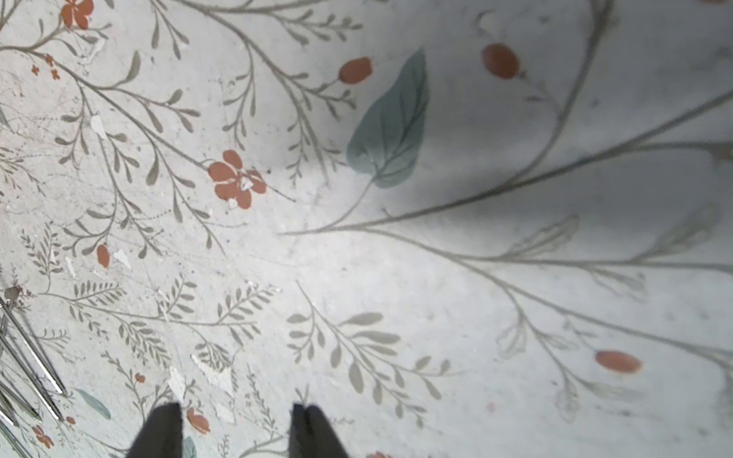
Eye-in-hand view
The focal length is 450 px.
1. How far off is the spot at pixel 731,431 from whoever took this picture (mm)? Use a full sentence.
The camera is separated from the spot at pixel 731,431 by 129 mm.
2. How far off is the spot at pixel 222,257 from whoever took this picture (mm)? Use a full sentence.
The camera is separated from the spot at pixel 222,257 by 150 mm.
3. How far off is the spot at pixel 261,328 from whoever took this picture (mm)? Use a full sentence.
The camera is separated from the spot at pixel 261,328 by 159 mm.
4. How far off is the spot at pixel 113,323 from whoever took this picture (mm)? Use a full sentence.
The camera is separated from the spot at pixel 113,323 by 185 mm.
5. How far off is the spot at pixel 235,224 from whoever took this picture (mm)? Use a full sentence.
The camera is separated from the spot at pixel 235,224 by 142 mm.
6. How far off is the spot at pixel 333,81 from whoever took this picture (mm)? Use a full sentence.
The camera is separated from the spot at pixel 333,81 by 113 mm.
